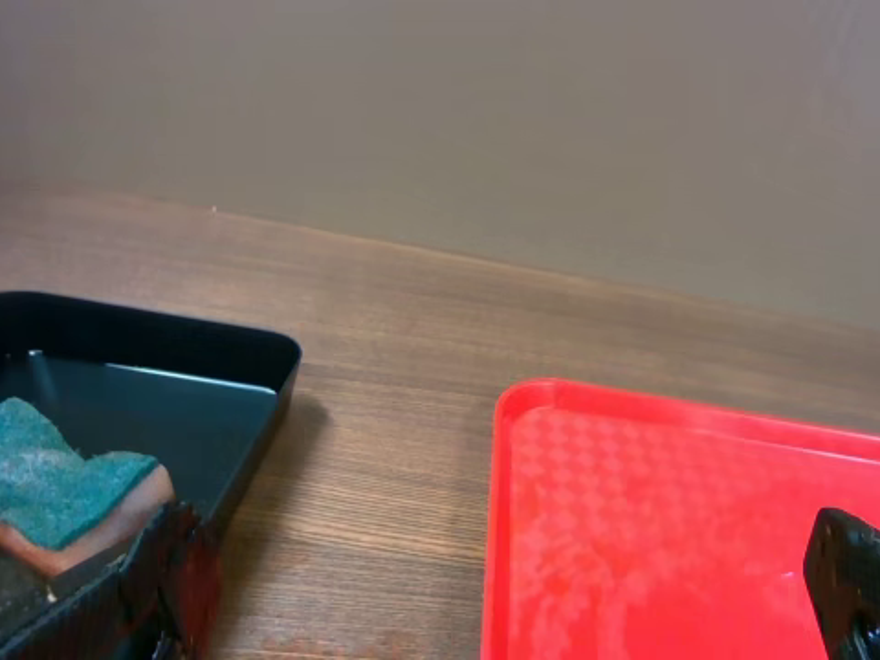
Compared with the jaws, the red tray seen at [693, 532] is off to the right.
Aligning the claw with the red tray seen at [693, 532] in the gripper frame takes 10.5 centimeters right and 18.1 centimeters down.
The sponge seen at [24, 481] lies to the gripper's left.
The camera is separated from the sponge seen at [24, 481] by 24.4 centimeters.
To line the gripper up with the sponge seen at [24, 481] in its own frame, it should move 20.1 centimeters left and 9.1 centimeters down.
